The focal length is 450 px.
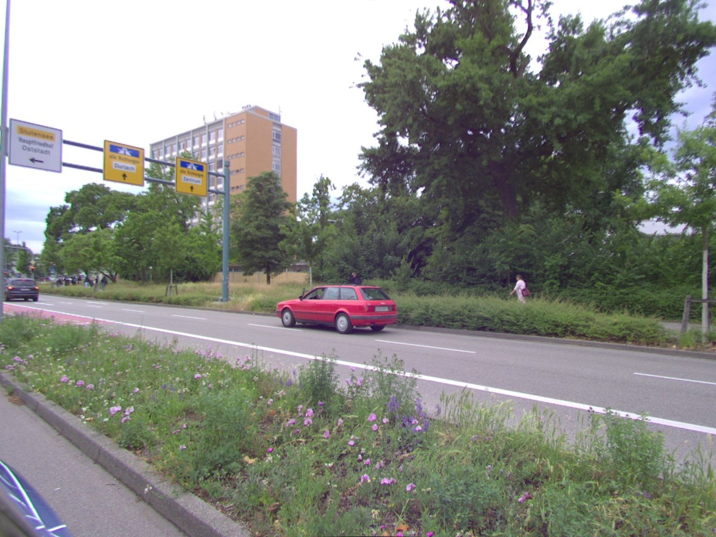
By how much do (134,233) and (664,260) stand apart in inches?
1915

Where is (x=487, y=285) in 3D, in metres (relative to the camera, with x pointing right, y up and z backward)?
(5.93, -0.76, -20.21)

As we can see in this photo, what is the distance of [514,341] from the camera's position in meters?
11.8

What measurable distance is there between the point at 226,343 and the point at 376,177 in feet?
55.7

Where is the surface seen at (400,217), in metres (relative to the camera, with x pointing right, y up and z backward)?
(4.03, 4.71, -42.17)

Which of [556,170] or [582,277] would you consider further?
[556,170]

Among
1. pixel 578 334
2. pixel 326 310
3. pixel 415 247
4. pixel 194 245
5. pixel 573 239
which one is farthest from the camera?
pixel 194 245

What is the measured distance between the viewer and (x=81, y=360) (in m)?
6.80

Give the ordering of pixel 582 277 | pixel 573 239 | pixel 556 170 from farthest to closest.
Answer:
pixel 556 170
pixel 573 239
pixel 582 277

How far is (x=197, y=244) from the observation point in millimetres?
47079

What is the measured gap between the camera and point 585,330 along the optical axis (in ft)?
37.0

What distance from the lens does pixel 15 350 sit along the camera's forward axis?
782 cm

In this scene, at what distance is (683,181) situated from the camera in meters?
10.4

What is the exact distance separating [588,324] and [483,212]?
24.0 m

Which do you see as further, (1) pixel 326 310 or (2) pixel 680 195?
(1) pixel 326 310

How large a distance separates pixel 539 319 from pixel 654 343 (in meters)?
2.70

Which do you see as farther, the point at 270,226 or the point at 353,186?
the point at 270,226

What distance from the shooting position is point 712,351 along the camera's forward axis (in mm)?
9364

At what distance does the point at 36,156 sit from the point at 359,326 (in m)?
15.0

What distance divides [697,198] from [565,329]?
14.0 feet

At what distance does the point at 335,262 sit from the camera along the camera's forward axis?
3047 centimetres

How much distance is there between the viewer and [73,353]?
274 inches

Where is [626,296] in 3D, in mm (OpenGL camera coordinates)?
(9797, -988, -15935)
